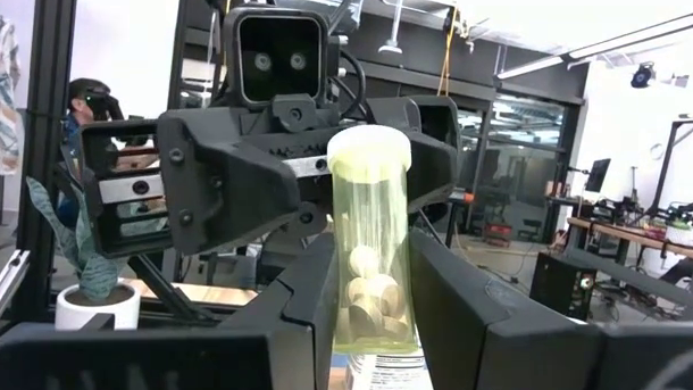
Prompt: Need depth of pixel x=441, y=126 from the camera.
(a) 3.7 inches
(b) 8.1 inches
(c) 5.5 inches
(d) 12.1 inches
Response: (b) 8.1 inches

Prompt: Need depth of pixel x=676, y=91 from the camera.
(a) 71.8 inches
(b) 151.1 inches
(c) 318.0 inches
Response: (b) 151.1 inches

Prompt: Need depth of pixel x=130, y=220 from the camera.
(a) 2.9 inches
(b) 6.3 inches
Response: (b) 6.3 inches

